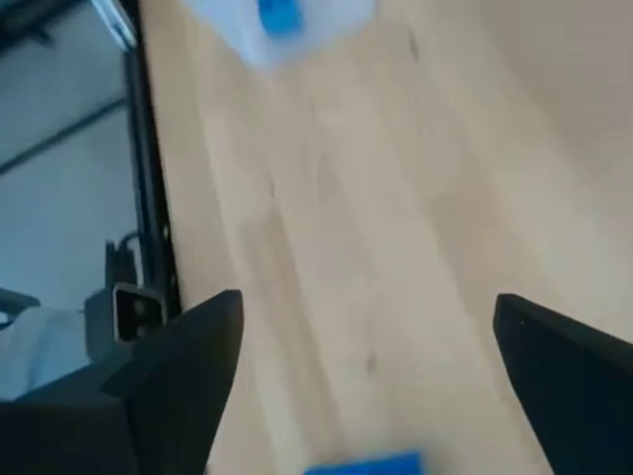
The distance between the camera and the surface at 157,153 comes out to 38.1 centimeters.
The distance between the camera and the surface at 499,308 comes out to 10.1 centimeters.
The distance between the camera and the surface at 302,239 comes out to 29.7 centimeters.
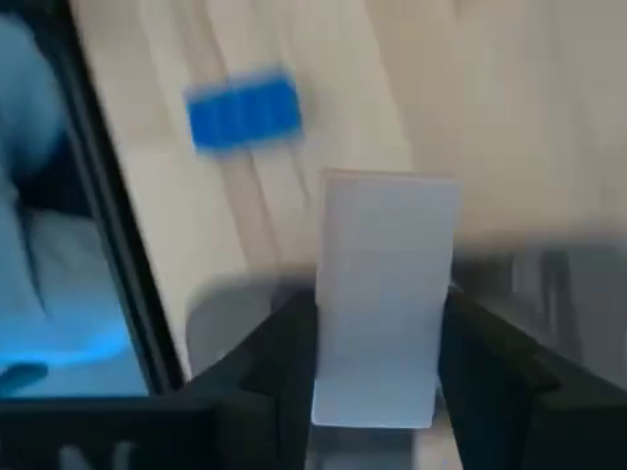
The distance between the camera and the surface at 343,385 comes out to 10.1 centimeters.
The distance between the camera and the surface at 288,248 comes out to 27.4 centimeters.
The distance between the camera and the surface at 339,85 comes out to 25.4 centimeters.
